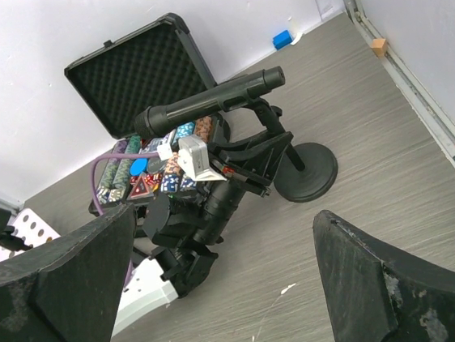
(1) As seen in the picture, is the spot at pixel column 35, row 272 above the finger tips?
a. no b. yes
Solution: a. no
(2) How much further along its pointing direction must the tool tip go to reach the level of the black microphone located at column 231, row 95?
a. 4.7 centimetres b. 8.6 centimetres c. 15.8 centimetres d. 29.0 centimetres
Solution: d. 29.0 centimetres
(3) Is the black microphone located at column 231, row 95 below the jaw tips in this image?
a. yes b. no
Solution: b. no
